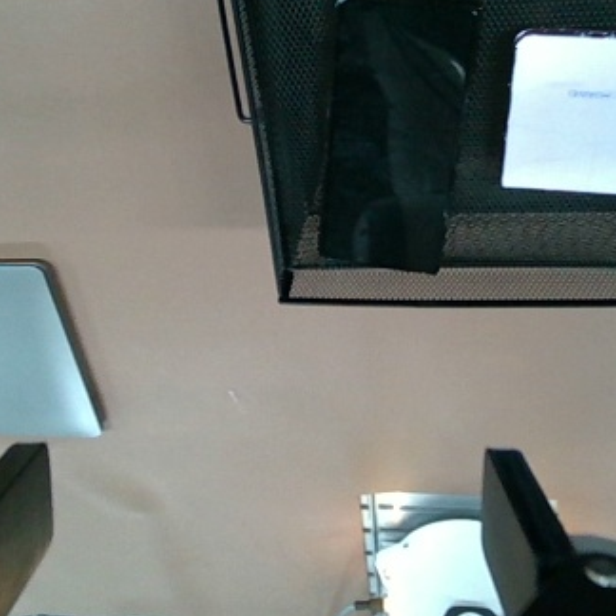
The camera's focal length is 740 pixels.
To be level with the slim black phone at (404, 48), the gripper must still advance 21.5 centimetres.
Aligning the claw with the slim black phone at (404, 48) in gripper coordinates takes 5.3 centimetres right and 11.0 centimetres up.
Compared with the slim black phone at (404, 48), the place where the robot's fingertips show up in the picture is lower.
